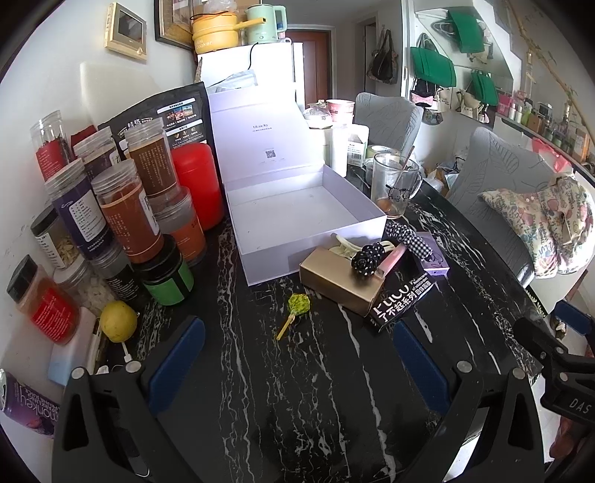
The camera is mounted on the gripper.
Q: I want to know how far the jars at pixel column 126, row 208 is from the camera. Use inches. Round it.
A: The camera sees the jars at pixel column 126, row 208 at a depth of 8 in.
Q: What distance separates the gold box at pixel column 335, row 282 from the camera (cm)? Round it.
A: The camera sees the gold box at pixel column 335, row 282 at a depth of 26 cm.
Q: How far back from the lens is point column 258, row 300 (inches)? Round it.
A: The camera sees point column 258, row 300 at a depth of 12 in.
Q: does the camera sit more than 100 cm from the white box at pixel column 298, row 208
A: No.
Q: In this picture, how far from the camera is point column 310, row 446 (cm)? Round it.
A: The depth of point column 310, row 446 is 16 cm.
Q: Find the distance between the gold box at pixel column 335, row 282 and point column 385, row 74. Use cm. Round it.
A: Straight-line distance, the gold box at pixel column 335, row 282 to point column 385, row 74: 238 cm.
